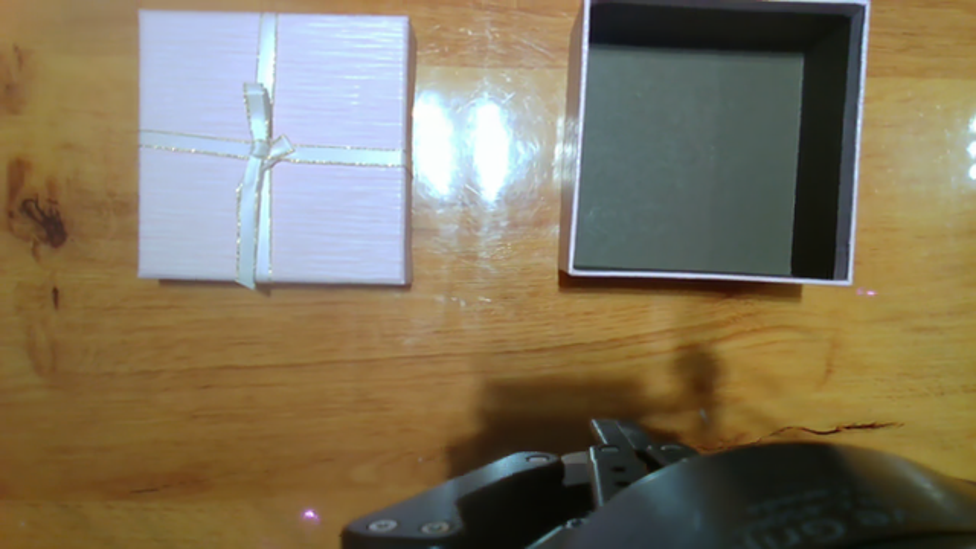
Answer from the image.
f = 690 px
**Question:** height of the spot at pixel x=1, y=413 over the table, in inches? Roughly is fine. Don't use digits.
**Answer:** zero inches

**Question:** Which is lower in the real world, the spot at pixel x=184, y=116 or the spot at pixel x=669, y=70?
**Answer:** the spot at pixel x=669, y=70

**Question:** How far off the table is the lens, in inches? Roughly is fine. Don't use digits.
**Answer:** seventeen inches

